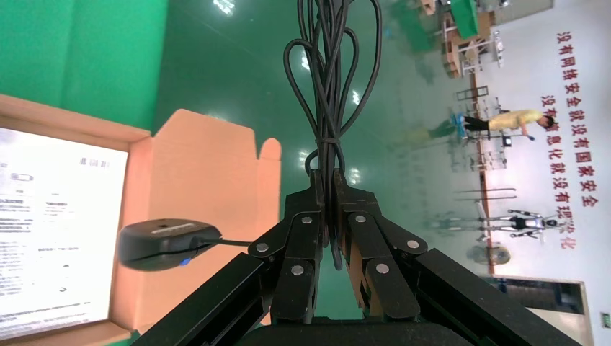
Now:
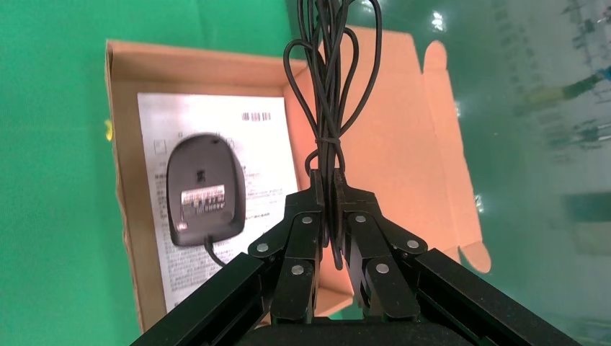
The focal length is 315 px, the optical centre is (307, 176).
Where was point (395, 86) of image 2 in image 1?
[228, 165]
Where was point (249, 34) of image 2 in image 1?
[113, 94]
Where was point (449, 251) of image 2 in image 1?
hidden
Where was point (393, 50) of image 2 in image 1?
[234, 138]
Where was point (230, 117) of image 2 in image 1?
[68, 159]
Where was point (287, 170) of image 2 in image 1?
[111, 213]
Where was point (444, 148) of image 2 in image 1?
[260, 221]
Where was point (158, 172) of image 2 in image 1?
out of view
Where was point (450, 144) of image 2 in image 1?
[267, 219]
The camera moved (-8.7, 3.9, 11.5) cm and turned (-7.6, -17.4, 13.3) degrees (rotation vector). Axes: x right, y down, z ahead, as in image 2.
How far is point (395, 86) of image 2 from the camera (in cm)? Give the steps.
Match in image 1: (228, 165)
Lens distortion: small
With the camera's turn undone = (228, 165) rotated by (7.6, 17.4, -13.3) degrees = (319, 131)
Disparity in x = 319 − 395 = -76 px
Pixels from centre = 319 − 307 = 12 px
Depth = (focal length × move right − pixels from centre × move ahead) ÷ disparity = (315 × (-8.7) − 12 × 11.5) ÷ (-76) = (-2740.5 − 138) ÷ (-76) = -2878.5 ÷ (-76) = 37.9 cm
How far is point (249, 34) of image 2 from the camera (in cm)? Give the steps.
Match in image 1: (113, 94)
Lens distortion: small
With the camera's turn undone = (113, 94) rotated by (7.6, 17.4, -13.3) degrees = (206, 94)
Disparity in y = 94 − 34 = 60 px
Pixels from centre = 94 − 176 = -82 px
Depth = (focal length × move down − pixels from centre × move ahead) ÷ disparity = (315 × 3.9 − (-82) × 11.5) ÷ 60 = (1228.5 − (-943)) ÷ 60 = 2171.5 ÷ 60 = 36.2 cm
